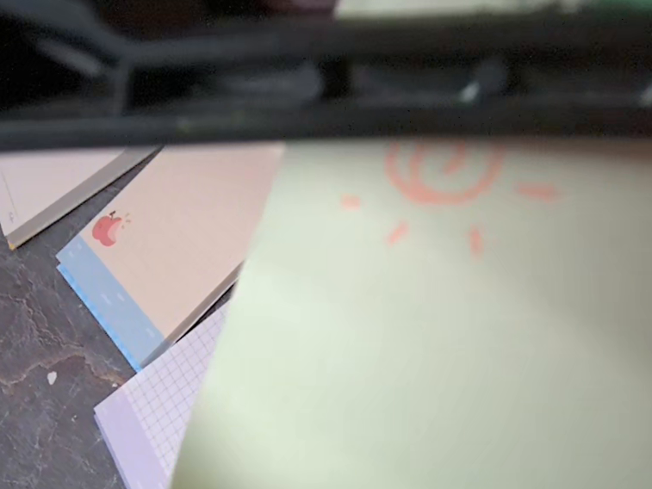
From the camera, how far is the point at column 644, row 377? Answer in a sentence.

The point at column 644, row 377 is at a depth of 6.6 cm.

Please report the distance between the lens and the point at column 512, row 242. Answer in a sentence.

The distance between the lens and the point at column 512, row 242 is 6.4 cm.

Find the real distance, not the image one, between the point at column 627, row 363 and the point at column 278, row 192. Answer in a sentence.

Taking depth into account, the point at column 627, row 363 and the point at column 278, row 192 are 4.3 cm apart.

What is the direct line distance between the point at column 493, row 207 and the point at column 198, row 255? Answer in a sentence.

The point at column 493, row 207 and the point at column 198, row 255 are 24.1 cm apart.

